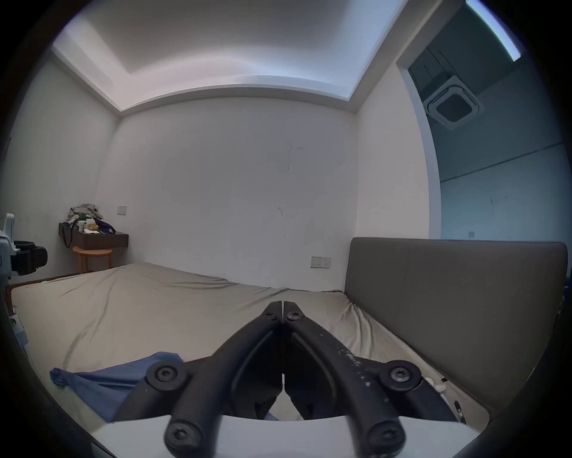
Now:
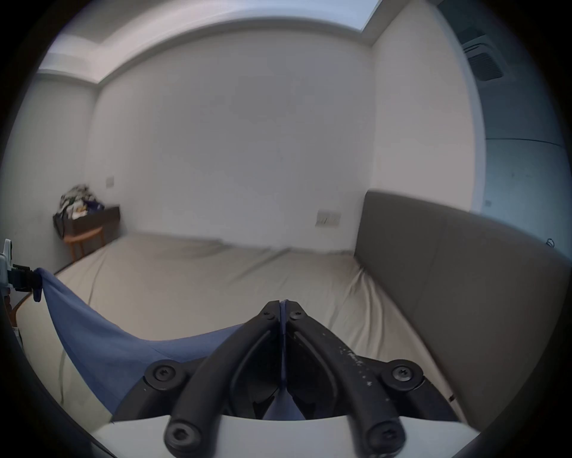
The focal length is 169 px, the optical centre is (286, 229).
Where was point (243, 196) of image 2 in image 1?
[249, 241]
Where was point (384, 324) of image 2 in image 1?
[373, 337]
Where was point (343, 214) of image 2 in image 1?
[332, 258]
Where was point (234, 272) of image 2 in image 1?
[242, 303]
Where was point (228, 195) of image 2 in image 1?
[236, 239]
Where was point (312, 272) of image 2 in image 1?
[309, 304]
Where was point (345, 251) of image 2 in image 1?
[336, 290]
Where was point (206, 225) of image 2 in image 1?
[214, 264]
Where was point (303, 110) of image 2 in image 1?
[301, 172]
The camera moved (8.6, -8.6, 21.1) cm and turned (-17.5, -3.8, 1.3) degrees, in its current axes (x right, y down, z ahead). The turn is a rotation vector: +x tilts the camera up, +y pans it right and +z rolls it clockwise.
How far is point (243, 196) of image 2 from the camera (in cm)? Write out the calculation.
Match in image 1: (249, 241)
Lens distortion: small
Corrected for the turn = (249, 241) rotated by (17.5, 3.8, -1.3) degrees = (260, 190)
Shift in x = 260 - 243 = 17 px
Pixels from centre = 260 - 286 = -26 px
Depth = (focal length * move right - pixels from centre * move ahead) / shift = (169 * 8.6 - (-26) * 21.1) / 17 = (1453.4 - (-548.6)) / 17 = 2002 / 17 = 117.8 cm
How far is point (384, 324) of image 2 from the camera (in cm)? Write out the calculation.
Match in image 1: (373, 337)
Lens distortion: too large to triangulate
Depth: about 55.3 cm
